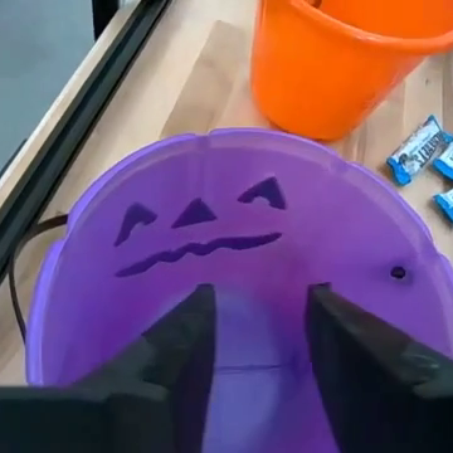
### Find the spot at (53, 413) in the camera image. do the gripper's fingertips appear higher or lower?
Higher.

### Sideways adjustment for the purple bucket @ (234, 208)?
Left 5 mm.

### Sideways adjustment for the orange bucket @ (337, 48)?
Right 62 mm.

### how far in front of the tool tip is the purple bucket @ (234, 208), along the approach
About 134 mm.

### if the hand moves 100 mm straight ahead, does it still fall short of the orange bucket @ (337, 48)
Yep.

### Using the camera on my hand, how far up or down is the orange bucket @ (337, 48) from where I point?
Up 76 mm.

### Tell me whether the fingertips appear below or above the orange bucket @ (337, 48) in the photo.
Below.

